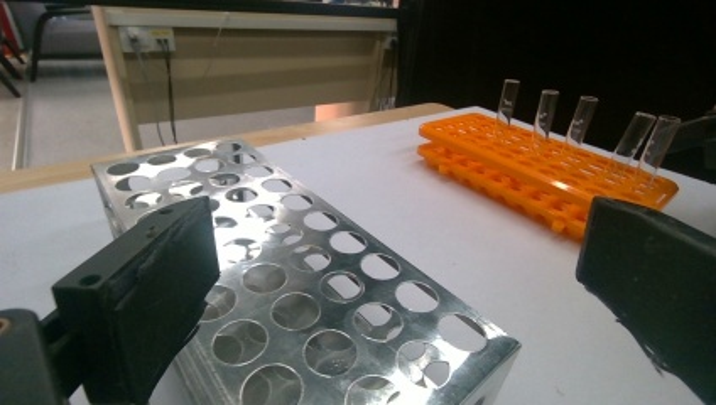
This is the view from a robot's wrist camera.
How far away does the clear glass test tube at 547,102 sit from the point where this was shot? 350 mm.
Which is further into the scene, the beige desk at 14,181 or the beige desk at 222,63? The beige desk at 222,63.
